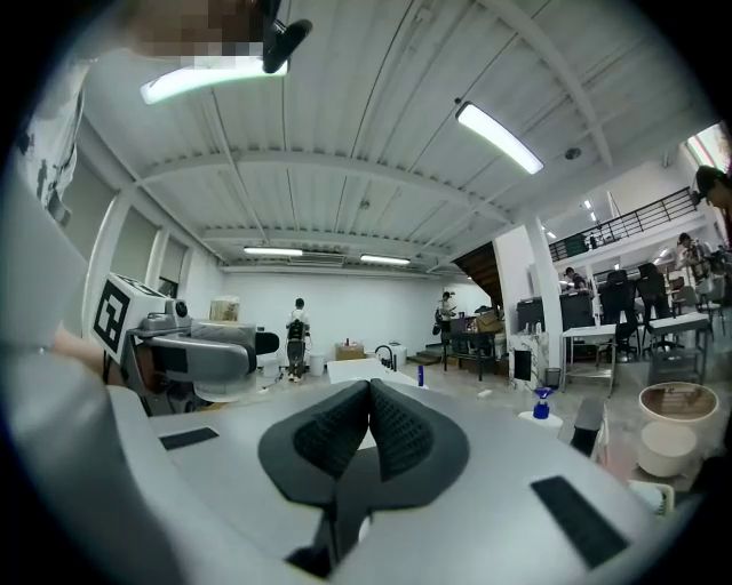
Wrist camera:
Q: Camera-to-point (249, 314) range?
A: 14.1 ft
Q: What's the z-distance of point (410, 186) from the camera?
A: 6.7 ft
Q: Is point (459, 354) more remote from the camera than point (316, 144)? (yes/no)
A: Yes
